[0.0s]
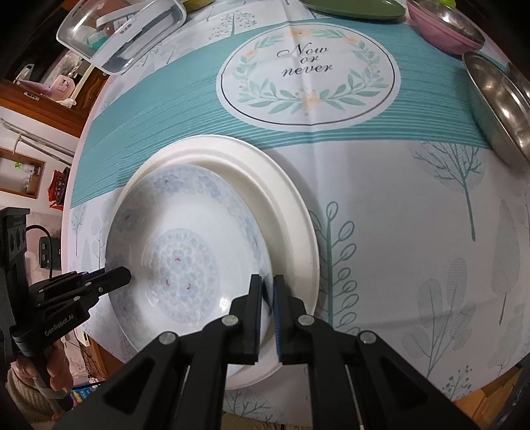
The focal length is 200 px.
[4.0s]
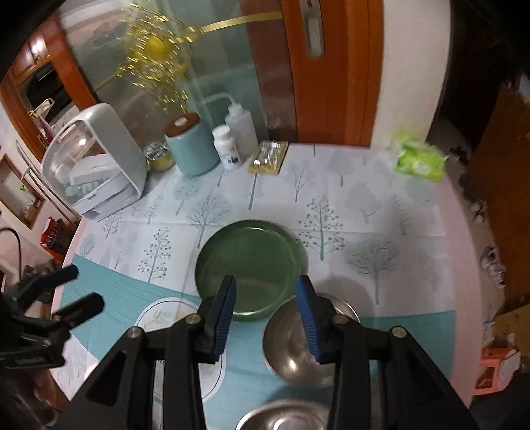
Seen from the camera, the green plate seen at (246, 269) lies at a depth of 33.4 cm.
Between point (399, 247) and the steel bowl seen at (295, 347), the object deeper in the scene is point (399, 247).
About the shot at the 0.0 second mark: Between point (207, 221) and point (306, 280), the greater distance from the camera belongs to point (207, 221).
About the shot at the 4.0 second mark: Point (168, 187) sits 48.4 cm from the camera.
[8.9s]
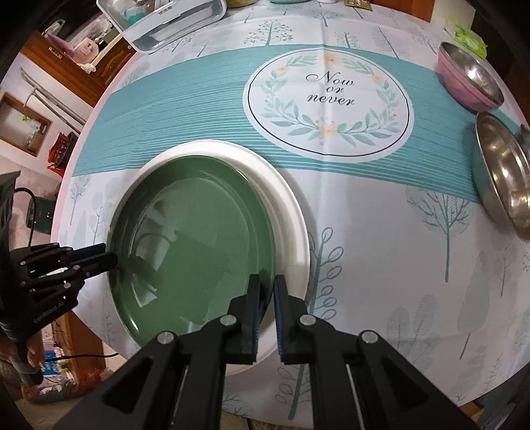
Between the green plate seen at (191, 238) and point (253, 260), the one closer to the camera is point (253, 260).
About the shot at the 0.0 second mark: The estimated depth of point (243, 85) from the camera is 17.5 cm.
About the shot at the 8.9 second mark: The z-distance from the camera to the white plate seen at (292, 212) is 14.9 cm.
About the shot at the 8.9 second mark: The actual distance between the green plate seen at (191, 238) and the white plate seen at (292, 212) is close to 8.4 cm.
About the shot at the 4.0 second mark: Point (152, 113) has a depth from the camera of 49.5 cm.
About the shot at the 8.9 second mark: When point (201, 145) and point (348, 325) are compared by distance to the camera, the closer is point (348, 325).
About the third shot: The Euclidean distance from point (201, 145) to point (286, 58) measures 18.2 cm.
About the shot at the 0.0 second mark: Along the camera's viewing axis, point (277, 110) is 15.9 cm out.
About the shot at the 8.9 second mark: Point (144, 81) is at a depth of 27.3 cm.
